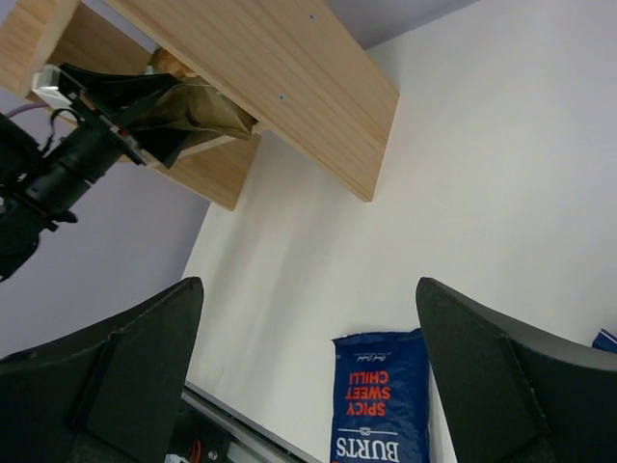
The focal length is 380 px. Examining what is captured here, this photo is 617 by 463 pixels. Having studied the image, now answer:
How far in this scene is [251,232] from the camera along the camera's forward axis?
76.4 centimetres

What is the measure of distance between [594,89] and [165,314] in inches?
19.61

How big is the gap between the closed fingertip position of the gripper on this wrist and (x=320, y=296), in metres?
0.42

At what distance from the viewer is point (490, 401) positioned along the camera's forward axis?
0.09 meters

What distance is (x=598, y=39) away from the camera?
43.1cm

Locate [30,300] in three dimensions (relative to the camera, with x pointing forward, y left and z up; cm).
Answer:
(72.1, 54.5, -12.5)

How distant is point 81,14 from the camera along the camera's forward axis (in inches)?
24.80

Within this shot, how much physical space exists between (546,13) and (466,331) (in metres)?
0.57

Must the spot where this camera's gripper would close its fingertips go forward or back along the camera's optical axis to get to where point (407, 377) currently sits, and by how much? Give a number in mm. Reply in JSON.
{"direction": "forward", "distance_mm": 253}

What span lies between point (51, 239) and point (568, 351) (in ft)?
2.88

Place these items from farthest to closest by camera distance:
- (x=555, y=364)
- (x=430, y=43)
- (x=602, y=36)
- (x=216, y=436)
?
(x=430, y=43), (x=216, y=436), (x=602, y=36), (x=555, y=364)

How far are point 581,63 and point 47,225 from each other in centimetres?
64.2

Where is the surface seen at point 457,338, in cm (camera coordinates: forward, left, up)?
(10.6, -4.1, -2.9)

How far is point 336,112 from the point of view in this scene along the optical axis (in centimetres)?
51.5

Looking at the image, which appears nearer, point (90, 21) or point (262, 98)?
point (262, 98)

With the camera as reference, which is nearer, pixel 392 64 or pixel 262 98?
pixel 262 98

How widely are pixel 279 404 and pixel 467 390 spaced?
488 millimetres

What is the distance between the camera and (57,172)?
421 millimetres

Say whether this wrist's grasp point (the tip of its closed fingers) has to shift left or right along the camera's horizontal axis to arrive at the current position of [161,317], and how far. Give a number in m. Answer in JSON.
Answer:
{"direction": "left", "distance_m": 0.041}

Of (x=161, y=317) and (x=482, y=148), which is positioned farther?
(x=482, y=148)

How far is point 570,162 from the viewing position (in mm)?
397

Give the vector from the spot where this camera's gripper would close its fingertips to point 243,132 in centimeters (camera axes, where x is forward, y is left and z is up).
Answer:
(29.1, 7.9, 13.9)

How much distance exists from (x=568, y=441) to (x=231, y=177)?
2.713 feet

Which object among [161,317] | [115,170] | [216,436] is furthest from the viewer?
[115,170]

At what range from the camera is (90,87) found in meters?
0.40

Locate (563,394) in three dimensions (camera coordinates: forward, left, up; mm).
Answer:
(62, -42, -26)

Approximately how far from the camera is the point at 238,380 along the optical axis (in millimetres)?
615
